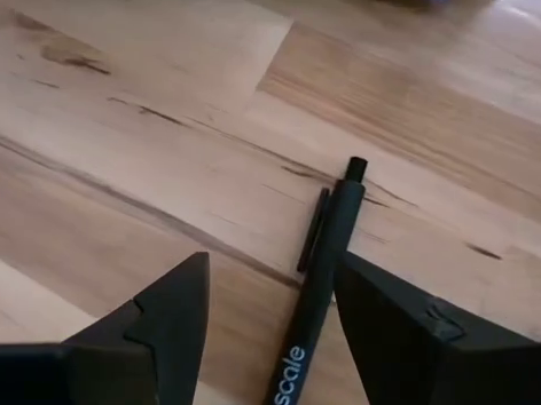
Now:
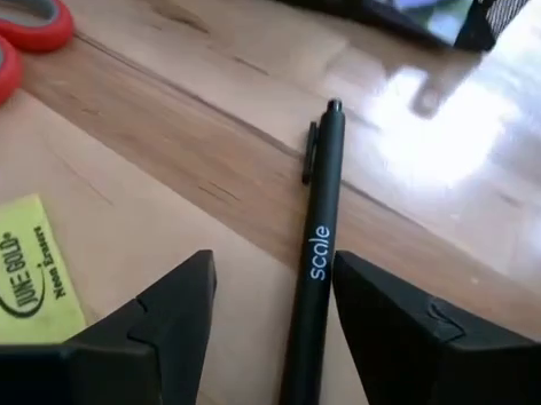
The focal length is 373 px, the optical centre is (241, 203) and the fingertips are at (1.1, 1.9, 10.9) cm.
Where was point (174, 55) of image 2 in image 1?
[74, 129]
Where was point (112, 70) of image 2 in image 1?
[16, 171]
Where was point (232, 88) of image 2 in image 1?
[140, 160]
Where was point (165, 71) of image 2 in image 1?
[68, 157]
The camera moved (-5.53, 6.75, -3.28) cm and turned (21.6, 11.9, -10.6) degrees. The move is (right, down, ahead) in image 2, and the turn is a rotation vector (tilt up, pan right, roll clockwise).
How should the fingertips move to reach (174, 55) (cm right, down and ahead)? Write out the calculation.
Match in image 1: (74, 129)
Lens distortion: small
With the camera's turn undone = (74, 129) rotated by (-21.6, -11.9, 10.6) degrees = (-20, 230)
Disparity in x = -20 - 174 = -194 px
Pixels from centre = -20 - 241 = -261 px
Depth = (focal length * move right - pixels from centre * move ahead) / disparity = (373 * (-5.53) - (-261) * (-3.28)) / (-194) = (-2062.69 - 856.08) / (-194) = -2918.77 / (-194) = 15.0 cm
Right of the camera = (x - centre x) * depth / focal length = (174 - 241) * 15.0 / 373 = -2.7 cm
Down from the camera = (y - centre y) * depth / focal length = (55 - 203) * 15.0 / 373 = -6.0 cm
From the fingertips = (right, down, depth) - fingertips = (-2.7, -6.0, 15.0) - (1.1, 1.9, 10.9) = (-3.8, -7.9, 4.1) cm
Is that point where the fingertips would close? no
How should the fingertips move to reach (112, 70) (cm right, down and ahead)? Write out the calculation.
Match in image 1: (16, 171)
Lens distortion: small
With the camera's turn undone = (16, 171) rotated by (-21.6, -11.9, 10.6) degrees = (-115, 263)
Disparity in x = -115 - 112 = -227 px
Pixels from centre = -115 - 241 = -356 px
Depth = (focal length * move right - pixels from centre * move ahead) / disparity = (373 * (-5.53) - (-356) * (-3.28)) / (-227) = (-2062.69 - 1167.68) / (-227) = -3230.37 / (-227) = 14.2 cm
Right of the camera = (x - centre x) * depth / focal length = (112 - 241) * 14.2 / 373 = -4.9 cm
Down from the camera = (y - centre y) * depth / focal length = (70 - 203) * 14.2 / 373 = -5.1 cm
From the fingertips = (right, down, depth) - fingertips = (-4.9, -5.1, 14.2) - (1.1, 1.9, 10.9) = (-6.0, -7.0, 3.3) cm
Is that point where the fingertips would close? no
